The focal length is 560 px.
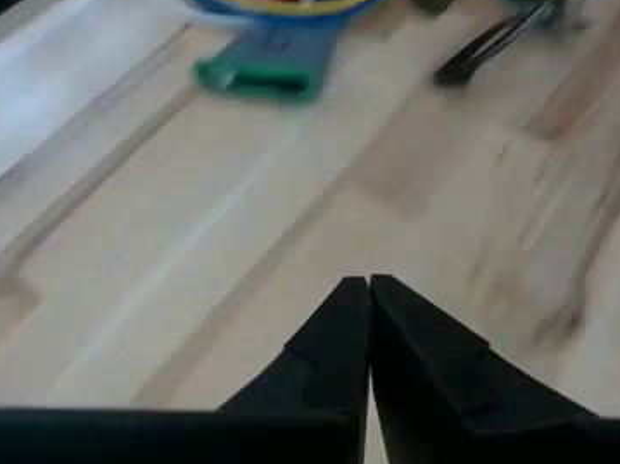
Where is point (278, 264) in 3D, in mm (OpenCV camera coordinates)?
(-15, 16, 277)

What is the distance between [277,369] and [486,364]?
26 mm

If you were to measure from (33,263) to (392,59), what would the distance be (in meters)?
0.242

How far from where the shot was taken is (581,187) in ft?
0.943

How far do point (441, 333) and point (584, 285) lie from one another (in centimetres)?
20.9

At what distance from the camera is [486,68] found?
34.0cm

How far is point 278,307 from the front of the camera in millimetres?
264

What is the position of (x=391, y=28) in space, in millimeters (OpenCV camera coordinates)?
(54, -136, 368)

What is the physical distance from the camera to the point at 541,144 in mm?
304

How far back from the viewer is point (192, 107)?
342 mm

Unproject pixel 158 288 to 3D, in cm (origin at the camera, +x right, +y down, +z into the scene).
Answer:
(-7.5, 2.8, 27.5)

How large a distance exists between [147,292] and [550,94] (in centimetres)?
25.1

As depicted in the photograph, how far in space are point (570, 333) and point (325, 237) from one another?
0.120 meters

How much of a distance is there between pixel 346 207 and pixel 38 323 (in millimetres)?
162

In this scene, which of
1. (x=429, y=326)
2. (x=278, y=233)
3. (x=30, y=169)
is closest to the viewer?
(x=429, y=326)

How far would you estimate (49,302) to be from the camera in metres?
0.275

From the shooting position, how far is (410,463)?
0.076m

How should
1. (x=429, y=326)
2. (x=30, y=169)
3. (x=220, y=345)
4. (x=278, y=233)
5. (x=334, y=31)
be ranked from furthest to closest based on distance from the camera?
(x=334, y=31)
(x=30, y=169)
(x=278, y=233)
(x=220, y=345)
(x=429, y=326)

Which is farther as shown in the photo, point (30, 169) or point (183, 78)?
point (183, 78)

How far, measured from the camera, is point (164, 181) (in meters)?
0.311

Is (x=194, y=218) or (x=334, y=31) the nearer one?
(x=194, y=218)

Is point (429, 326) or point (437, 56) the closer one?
point (429, 326)

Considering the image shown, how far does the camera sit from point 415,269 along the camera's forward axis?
10.61 inches
